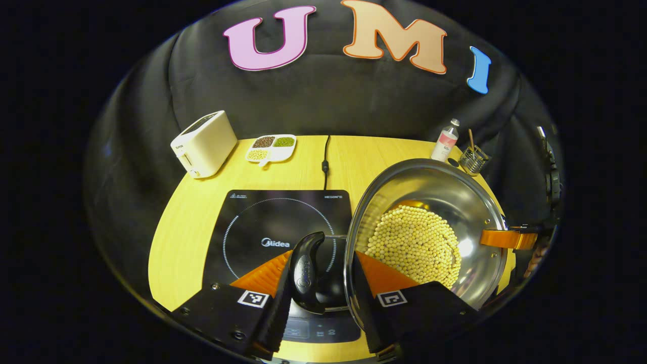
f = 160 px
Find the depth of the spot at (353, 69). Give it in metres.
I'd say 0.340 m.
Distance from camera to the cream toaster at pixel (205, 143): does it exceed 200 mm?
Yep
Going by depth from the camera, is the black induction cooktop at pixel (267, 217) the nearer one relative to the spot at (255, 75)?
Yep
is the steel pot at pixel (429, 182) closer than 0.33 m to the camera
Yep
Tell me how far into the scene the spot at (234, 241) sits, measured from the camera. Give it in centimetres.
Approximately 22.8 cm.
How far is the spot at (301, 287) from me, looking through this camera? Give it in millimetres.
90 mm.
